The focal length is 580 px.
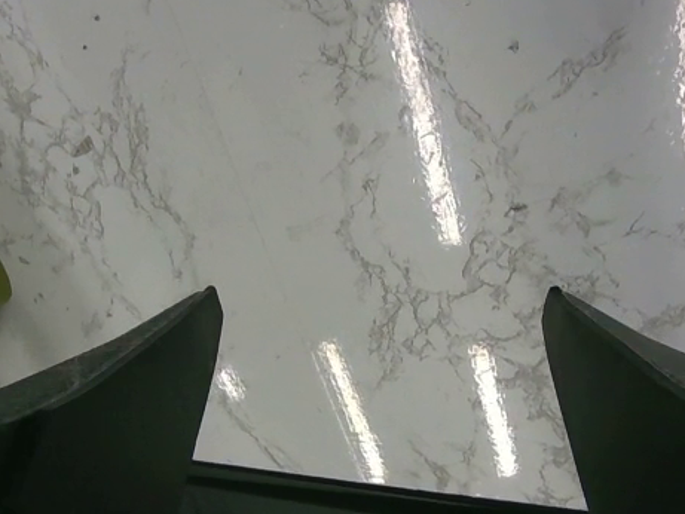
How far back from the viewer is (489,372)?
0.355m

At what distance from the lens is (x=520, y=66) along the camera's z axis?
25.2cm

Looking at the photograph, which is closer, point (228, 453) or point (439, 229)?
point (439, 229)

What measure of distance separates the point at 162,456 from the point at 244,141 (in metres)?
0.245

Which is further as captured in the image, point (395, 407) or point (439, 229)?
point (395, 407)

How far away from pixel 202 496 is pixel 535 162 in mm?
465

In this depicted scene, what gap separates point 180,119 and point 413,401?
23.4cm

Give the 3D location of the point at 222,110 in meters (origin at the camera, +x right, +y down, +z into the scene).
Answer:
(-0.068, -0.083, 0.331)

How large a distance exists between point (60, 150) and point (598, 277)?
0.350 m

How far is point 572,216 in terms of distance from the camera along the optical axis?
0.918 feet

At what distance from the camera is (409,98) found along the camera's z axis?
0.925 feet

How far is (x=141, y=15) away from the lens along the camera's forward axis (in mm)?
319

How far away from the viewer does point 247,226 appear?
0.371 m

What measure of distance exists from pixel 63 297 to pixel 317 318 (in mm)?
235

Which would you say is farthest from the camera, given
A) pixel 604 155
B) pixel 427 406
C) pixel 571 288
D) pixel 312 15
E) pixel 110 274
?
pixel 110 274

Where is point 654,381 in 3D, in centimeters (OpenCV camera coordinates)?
(4.7, 1.9, 8.6)

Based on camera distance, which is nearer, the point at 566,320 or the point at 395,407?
the point at 566,320

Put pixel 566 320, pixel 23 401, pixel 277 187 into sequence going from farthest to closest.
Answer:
pixel 277 187 > pixel 566 320 > pixel 23 401

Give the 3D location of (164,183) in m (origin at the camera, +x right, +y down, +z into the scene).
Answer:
(-0.114, -0.048, 0.380)

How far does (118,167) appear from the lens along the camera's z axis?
1.274 feet

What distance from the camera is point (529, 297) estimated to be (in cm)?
31.5

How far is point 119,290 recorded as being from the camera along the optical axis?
1.503 feet

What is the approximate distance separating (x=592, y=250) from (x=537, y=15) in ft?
0.390
